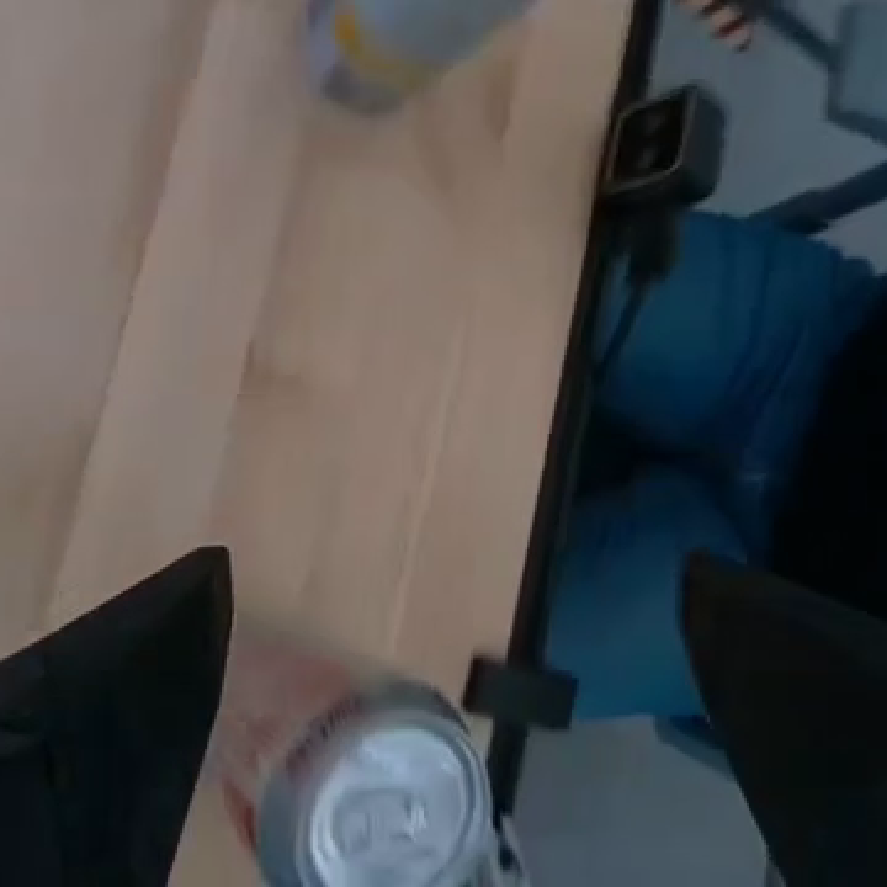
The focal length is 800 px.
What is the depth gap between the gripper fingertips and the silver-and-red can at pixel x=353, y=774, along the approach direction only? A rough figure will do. It's 6 cm.
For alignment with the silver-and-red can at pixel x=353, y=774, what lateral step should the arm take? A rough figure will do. Close to 2 cm to the left.
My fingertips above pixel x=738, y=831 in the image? Yes.
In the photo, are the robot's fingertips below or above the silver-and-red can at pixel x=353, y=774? The robot's fingertips appear above the silver-and-red can at pixel x=353, y=774 in the photo.
